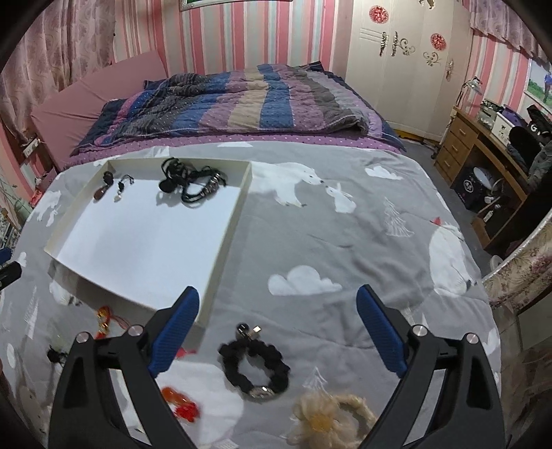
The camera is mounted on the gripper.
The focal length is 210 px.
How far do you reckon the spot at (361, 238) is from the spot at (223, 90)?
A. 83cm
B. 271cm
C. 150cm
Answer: C. 150cm
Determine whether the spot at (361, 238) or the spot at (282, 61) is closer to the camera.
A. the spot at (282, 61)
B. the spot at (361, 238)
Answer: B. the spot at (361, 238)
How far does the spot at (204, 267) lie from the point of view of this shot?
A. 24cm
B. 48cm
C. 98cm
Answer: A. 24cm
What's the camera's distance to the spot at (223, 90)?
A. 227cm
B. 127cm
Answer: B. 127cm
